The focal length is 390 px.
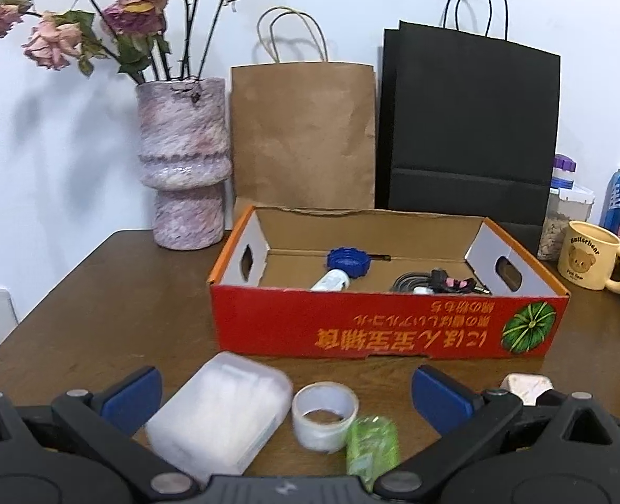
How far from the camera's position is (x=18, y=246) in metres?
0.659

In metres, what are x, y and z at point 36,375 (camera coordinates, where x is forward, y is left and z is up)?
(0.280, 0.248, -0.110)

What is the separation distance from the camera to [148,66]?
464 millimetres

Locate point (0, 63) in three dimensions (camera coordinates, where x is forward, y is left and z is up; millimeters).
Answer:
(507, 582, 376)

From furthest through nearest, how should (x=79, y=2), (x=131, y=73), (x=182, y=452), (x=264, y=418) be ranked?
(x=79, y=2)
(x=131, y=73)
(x=264, y=418)
(x=182, y=452)

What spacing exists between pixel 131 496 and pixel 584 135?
2.664 ft

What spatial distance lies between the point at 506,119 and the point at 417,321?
34.2 centimetres

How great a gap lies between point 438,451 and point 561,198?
581mm

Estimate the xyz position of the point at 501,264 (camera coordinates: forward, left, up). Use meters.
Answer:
(0.444, -0.237, -0.013)

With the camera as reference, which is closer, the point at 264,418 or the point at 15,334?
the point at 264,418

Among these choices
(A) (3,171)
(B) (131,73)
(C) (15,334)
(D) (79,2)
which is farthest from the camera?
(A) (3,171)

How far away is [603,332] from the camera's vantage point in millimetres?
376

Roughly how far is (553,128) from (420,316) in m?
0.384

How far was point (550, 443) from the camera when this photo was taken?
0.063m

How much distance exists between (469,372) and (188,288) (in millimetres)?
321

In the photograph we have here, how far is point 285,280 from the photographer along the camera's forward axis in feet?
1.542

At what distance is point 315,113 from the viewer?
521mm

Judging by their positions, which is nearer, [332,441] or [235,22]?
[332,441]

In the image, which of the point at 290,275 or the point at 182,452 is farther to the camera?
the point at 290,275

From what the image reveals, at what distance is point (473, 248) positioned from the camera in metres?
0.521

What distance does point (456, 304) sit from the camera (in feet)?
1.010

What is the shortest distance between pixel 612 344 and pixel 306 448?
38.0cm

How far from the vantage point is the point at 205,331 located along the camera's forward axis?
0.369m
